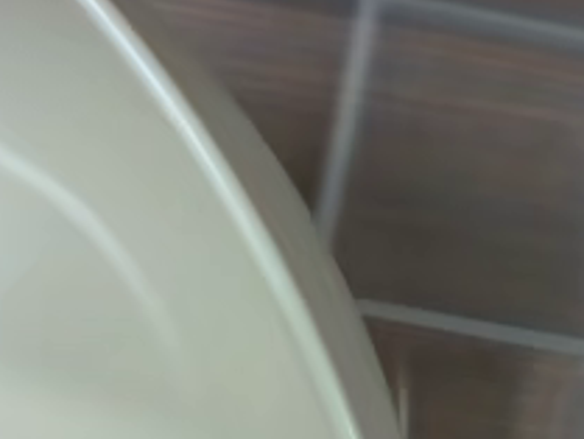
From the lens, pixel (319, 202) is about twenty-one centimetres away.
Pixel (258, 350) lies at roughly thirteen centimetres from the camera.
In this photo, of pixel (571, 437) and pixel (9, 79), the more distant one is pixel (571, 437).
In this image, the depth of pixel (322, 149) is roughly twenty-one centimetres.
